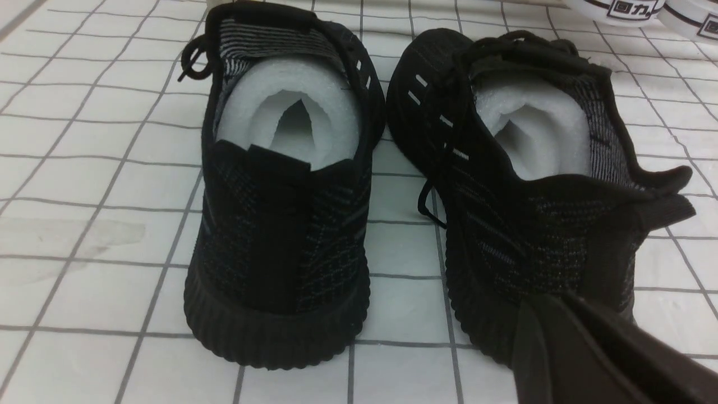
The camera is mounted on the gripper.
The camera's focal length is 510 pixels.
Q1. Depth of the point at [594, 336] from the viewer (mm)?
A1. around 95 millimeters

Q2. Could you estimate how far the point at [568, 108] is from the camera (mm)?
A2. around 260 millimeters

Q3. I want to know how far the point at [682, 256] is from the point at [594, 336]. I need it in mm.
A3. around 254 millimeters

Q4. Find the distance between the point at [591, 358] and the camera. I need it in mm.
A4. around 85 millimeters

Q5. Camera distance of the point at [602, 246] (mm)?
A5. around 192 millimeters

